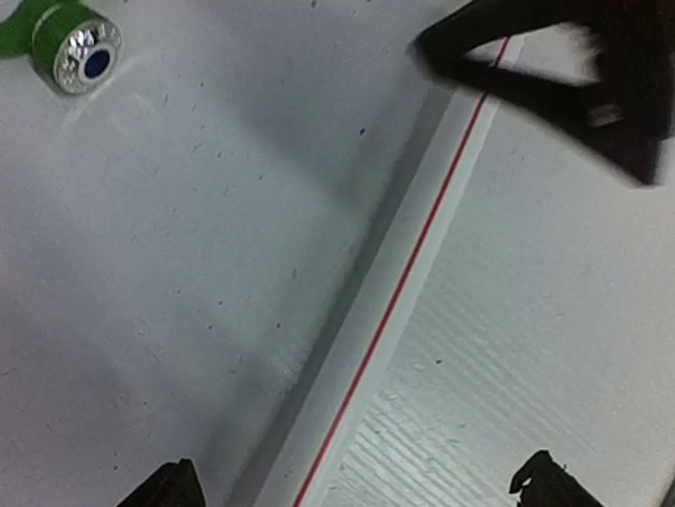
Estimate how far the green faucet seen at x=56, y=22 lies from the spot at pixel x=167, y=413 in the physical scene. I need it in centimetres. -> 19.5cm
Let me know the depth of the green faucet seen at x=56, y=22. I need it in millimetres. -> 203mm
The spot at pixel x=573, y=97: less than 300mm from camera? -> Yes
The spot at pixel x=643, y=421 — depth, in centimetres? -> 26.2cm
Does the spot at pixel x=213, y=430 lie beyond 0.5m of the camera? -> No
